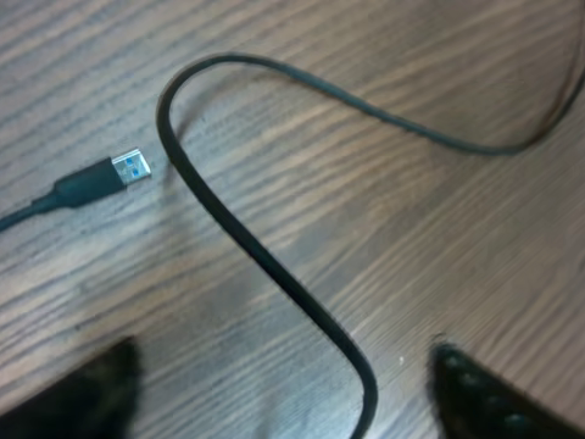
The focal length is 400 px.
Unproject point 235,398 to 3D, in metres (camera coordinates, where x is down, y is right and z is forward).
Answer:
(0.086, -0.027, 0.190)

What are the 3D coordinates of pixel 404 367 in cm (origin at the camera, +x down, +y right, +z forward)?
(8.1, 6.1, 21.5)

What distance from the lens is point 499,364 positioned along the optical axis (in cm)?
23.2

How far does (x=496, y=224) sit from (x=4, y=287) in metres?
0.26

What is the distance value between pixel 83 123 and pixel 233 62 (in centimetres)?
7.7

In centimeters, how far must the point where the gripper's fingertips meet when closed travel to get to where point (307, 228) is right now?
11.3

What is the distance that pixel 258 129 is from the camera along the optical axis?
0.20 m

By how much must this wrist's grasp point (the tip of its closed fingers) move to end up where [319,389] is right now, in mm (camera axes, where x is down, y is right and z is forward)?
(53, 15, 106)

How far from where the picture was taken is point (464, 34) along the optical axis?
23.7 cm

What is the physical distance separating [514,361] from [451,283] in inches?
2.55

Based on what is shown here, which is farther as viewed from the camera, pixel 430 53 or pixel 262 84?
pixel 430 53

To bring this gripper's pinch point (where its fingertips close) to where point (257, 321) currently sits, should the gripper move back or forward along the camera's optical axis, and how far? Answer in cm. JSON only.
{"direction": "forward", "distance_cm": 10.0}

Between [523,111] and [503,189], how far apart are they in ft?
0.17

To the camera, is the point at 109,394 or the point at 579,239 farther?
the point at 579,239

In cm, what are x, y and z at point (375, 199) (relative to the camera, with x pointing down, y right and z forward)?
(-1.1, 4.5, 21.6)

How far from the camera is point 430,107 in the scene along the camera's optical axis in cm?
22.8

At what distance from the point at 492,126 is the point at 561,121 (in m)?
0.05

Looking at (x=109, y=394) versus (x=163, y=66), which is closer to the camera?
(x=109, y=394)

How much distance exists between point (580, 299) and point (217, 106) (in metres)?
0.25

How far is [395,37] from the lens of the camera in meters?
0.23

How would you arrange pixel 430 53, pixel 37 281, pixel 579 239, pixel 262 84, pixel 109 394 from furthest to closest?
pixel 579 239 > pixel 430 53 > pixel 262 84 > pixel 37 281 > pixel 109 394

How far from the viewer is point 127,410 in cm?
8.5

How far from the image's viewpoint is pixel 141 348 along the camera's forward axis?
0.18 m

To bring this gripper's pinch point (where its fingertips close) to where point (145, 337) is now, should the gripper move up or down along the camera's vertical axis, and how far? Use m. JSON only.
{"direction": "down", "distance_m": 0.020}

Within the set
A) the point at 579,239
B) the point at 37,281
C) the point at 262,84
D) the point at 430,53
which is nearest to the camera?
the point at 37,281

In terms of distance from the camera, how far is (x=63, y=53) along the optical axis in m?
0.18

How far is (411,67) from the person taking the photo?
0.742 ft
